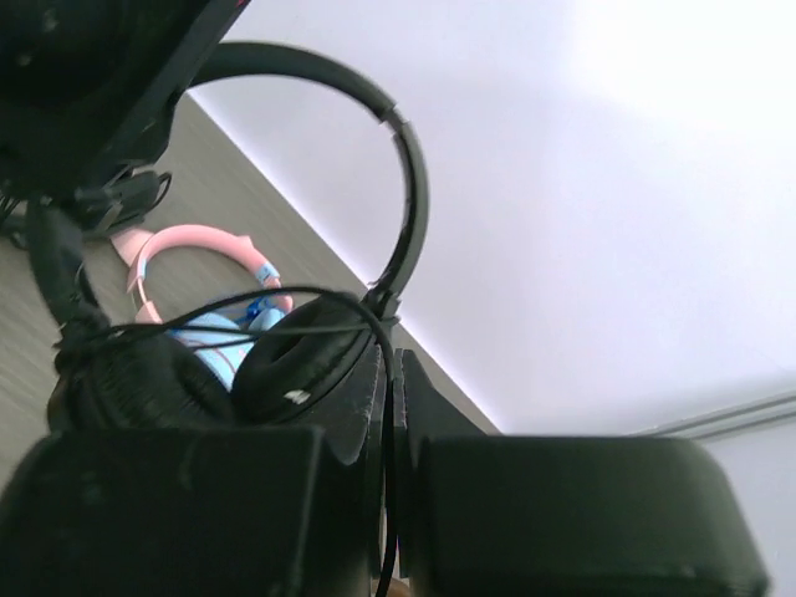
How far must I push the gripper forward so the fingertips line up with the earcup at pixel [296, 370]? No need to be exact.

~18 mm

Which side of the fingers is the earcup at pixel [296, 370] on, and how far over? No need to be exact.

left: 38 mm

